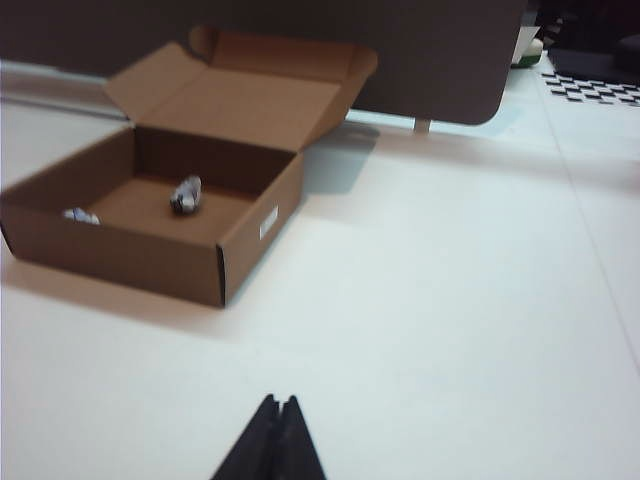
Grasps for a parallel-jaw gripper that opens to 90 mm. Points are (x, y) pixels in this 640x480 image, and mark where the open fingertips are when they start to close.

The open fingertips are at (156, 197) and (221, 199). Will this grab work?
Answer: Yes

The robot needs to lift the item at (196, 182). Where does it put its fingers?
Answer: [[165, 199], [208, 202]]

